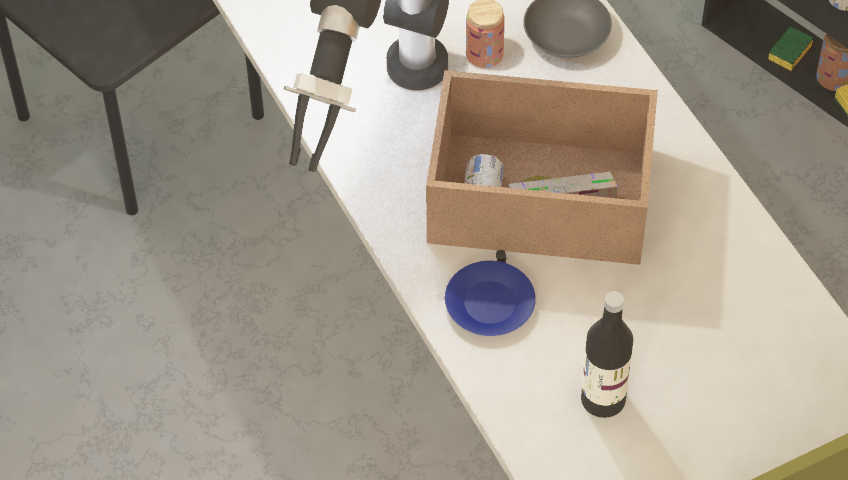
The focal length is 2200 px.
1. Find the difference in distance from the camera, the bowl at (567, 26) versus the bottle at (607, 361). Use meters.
0.64 m
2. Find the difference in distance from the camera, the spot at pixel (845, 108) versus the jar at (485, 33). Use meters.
0.95 m
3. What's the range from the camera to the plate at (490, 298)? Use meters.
3.84 m
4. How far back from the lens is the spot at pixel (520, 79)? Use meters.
3.91 m
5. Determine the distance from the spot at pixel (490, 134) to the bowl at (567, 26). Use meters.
0.31 m
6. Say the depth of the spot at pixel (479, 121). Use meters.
4.01 m
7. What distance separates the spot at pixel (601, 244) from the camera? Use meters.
3.85 m
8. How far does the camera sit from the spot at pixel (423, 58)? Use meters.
4.08 m
